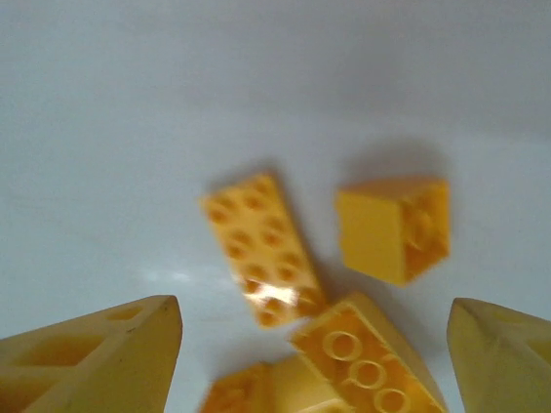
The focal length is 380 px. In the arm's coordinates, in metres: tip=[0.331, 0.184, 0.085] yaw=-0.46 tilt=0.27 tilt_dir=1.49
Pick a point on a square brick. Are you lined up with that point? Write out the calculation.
Square brick: at (395, 227)
Where the gripper would land: (331, 224)
Gap right in the picture ~ 0.023 m
Gap up in the picture ~ 0.009 m
Picture right, in the arm's axes = (cos(yaw), sin(yaw)) = (cos(-0.46), sin(-0.46)) = (0.896, -0.444)
Picture up, in the arm's axes = (-sin(yaw), cos(yaw)) = (0.444, 0.896)
Move = gap right * picture right + gap up * picture up = 0.023 * (0.896, -0.444) + 0.009 * (0.444, 0.896) = (0.025, -0.002) m
New position = tip + move = (0.331, 0.184) + (0.025, -0.002) = (0.356, 0.182) m
Distance to move = sqrt(0.025**2 + (-0.002)**2) = 0.025 m
Lined up (within 0.02 m)? 0.025 >= 0.02, so no
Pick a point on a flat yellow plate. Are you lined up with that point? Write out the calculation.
Flat yellow plate: at (263, 247)
Where the gripper would land: (331, 224)
Gap right in the picture ~ -0.027 m
Gap up in the picture ~ -0.008 m
Picture right, in the arm's axes = (cos(yaw), sin(yaw)) = (cos(-0.46), sin(-0.46)) = (0.896, -0.444)
Picture up, in the arm's axes = (-sin(yaw), cos(yaw)) = (0.444, 0.896)
Move = gap right * picture right + gap up * picture up = -0.027 * (0.896, -0.444) + (-0.008) * (0.444, 0.896) = (-0.028, 0.005) m
New position = tip + move = (0.331, 0.184) + (-0.028, 0.005) = (0.303, 0.189) m
Distance to move = sqrt((-0.028)**2 + 0.005**2) = 0.028 m
Lined up (within 0.02 m)? 0.028 >= 0.02, so no
